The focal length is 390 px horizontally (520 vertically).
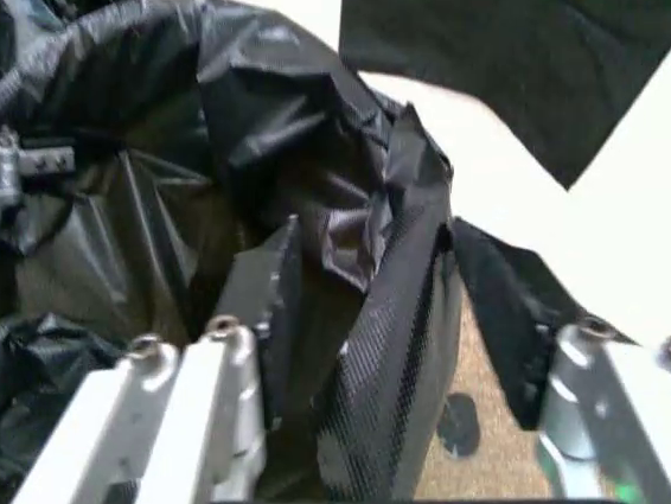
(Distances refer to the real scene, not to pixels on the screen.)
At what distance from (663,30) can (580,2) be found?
61 mm

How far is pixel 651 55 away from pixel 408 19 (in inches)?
8.44

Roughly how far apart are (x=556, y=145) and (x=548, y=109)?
0.031 m

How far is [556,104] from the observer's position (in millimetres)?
370

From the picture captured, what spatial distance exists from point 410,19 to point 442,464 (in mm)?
382

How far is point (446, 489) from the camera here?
445 mm

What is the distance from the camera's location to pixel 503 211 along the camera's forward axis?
50.3 cm

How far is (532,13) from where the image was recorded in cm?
34.9

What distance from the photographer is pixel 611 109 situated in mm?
344

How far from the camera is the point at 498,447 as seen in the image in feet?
1.549

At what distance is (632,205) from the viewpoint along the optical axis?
0.408 m

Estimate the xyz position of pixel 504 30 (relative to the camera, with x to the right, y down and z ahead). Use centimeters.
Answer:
(16.3, -16.1, 36.7)

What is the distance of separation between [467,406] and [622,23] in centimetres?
34.7

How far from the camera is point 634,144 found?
14.79 inches

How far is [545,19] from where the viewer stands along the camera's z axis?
0.344 meters

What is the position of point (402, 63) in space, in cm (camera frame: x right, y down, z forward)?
(7.7, -16.3, 43.9)

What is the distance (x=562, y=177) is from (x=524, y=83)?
8.6 centimetres

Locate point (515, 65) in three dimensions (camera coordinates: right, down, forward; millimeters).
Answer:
(177, -138, 375)

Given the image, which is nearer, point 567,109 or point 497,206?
point 567,109
